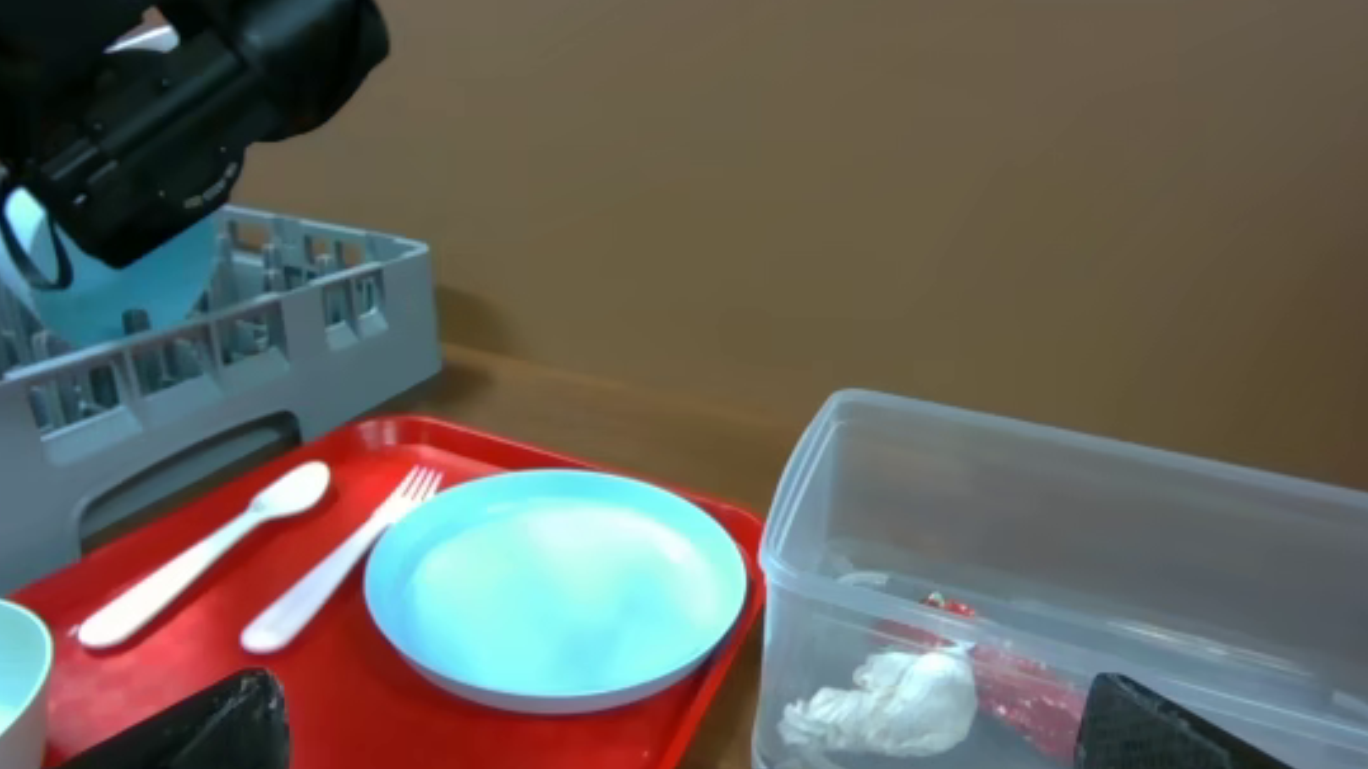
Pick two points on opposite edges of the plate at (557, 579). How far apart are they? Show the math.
True size ≈ 17.8 cm
Edges: (366, 591), (744, 591)
Size in the image = 744 - 366 = 378 px
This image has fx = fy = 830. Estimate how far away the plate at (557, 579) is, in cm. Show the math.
Depth = focal length × true size / size in the image = 830 × 17.8 / 378 = 39.1 cm
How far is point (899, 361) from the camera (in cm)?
58.7
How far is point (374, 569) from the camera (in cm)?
38.8
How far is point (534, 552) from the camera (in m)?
0.441
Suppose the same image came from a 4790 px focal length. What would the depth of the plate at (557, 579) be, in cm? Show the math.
Depth = focal length × true size / size in the image = 4790 × 17.8 / 378 = 225.6 cm
